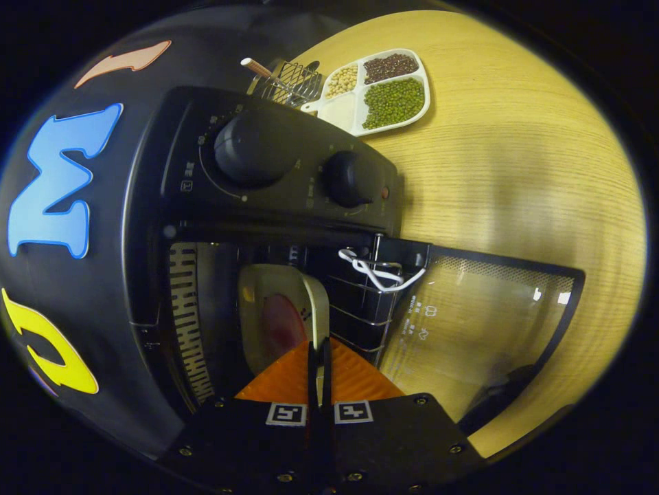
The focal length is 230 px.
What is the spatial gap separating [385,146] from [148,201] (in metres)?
0.216

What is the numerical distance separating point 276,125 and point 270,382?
0.135 metres

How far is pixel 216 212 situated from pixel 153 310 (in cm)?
5.5

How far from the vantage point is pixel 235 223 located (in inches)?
3.49

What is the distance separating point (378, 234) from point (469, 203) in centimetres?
8.4

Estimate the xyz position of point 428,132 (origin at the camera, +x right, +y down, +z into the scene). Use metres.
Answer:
(0.095, -0.123, 0.166)

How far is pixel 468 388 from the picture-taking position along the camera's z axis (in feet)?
0.444

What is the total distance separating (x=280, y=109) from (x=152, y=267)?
104mm

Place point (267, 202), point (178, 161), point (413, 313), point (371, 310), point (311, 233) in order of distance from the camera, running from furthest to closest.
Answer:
point (413, 313)
point (371, 310)
point (311, 233)
point (267, 202)
point (178, 161)

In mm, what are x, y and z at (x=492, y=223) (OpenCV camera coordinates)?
(128, -22, 137)

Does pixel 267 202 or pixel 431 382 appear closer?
pixel 267 202

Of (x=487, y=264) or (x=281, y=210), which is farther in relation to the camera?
(x=487, y=264)

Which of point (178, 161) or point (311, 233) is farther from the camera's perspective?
point (311, 233)

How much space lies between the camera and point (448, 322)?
16.3cm

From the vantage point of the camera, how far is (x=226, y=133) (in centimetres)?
6.9

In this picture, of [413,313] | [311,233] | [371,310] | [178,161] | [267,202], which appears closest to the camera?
[178,161]

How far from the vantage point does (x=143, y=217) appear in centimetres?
5.9

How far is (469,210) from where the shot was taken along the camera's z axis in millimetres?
150

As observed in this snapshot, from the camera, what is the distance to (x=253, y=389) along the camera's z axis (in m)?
0.076

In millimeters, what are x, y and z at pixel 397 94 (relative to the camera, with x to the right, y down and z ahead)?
(74, -181, 168)

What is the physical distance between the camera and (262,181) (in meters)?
0.087

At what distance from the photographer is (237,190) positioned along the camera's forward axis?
8.4 centimetres

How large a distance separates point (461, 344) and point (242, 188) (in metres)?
0.209
